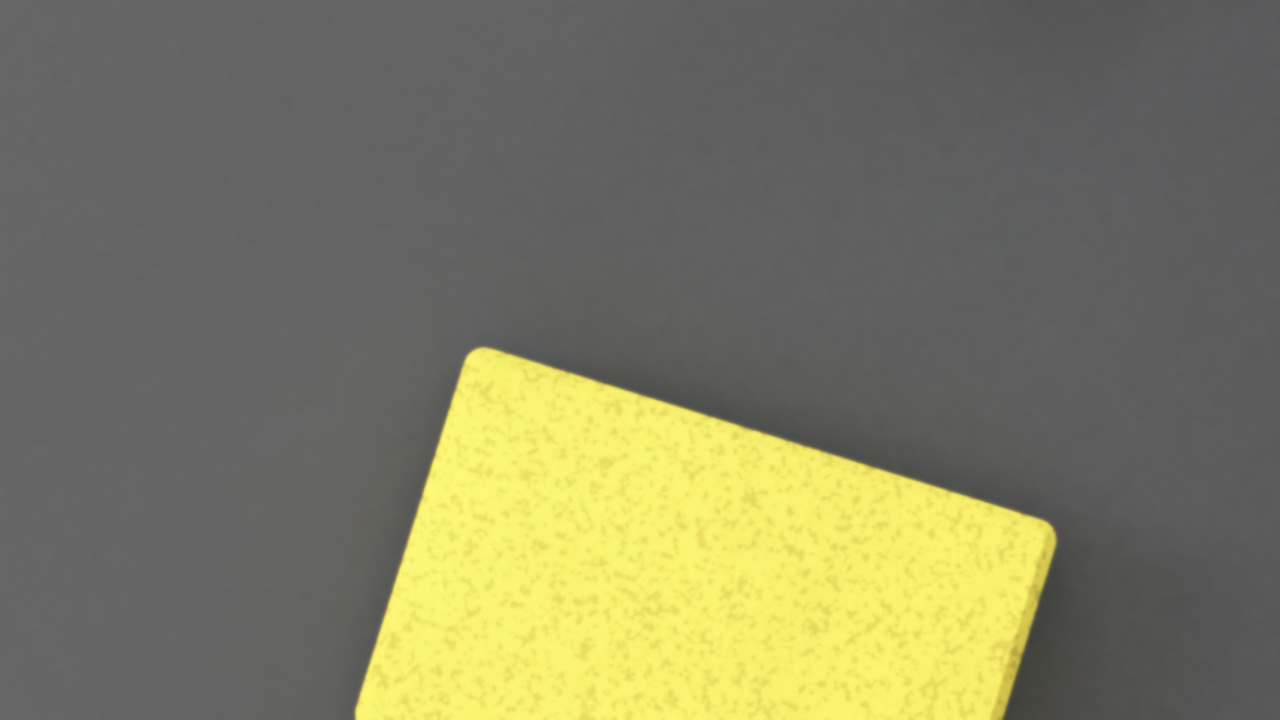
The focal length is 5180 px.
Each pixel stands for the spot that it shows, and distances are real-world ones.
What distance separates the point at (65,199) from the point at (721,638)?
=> 13.1 centimetres
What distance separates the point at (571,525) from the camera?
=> 81.4 centimetres
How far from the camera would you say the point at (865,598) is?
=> 81.4 centimetres
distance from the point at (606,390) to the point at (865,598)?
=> 5.2 centimetres
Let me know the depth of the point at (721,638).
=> 81.3 centimetres
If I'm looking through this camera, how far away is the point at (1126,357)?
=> 84.2 centimetres
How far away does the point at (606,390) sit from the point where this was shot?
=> 81.6 centimetres
